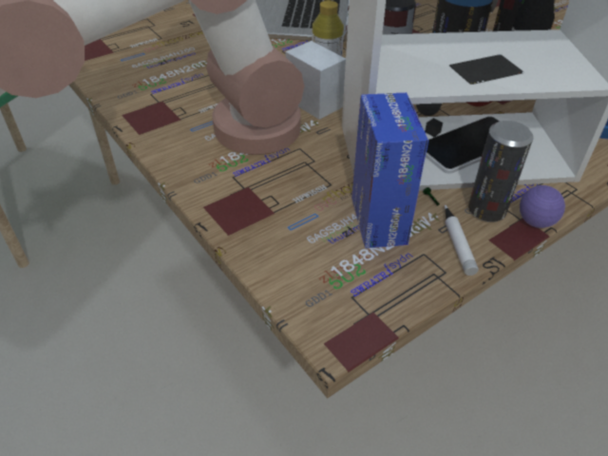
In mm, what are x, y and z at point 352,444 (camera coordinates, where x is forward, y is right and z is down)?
(1196, 103, 456)

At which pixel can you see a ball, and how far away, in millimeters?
(541,206), 721 millimeters

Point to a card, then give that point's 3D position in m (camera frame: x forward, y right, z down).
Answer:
(485, 68), at (0.752, 0.243, -0.213)

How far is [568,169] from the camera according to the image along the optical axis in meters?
0.834

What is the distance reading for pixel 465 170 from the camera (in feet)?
2.724

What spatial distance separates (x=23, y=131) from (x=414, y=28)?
1443 millimetres

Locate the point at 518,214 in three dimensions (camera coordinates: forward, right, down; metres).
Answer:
(0.778, 0.297, -0.019)

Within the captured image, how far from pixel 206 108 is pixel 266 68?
21.0 centimetres

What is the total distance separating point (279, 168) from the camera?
0.845 metres

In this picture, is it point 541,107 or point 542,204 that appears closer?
point 542,204

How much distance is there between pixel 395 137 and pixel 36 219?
1372 mm

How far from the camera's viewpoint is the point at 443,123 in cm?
91.7

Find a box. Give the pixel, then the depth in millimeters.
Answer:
(388, 168), 639 millimeters

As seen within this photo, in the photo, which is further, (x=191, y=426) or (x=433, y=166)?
(x=191, y=426)

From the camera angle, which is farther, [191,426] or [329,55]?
[191,426]

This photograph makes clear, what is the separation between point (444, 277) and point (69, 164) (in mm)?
1508

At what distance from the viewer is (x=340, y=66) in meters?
0.900

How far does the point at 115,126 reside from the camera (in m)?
0.917

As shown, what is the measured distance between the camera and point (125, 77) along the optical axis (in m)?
1.025

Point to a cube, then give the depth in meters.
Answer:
(433,127), 0.879 meters

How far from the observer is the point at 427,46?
0.798 metres
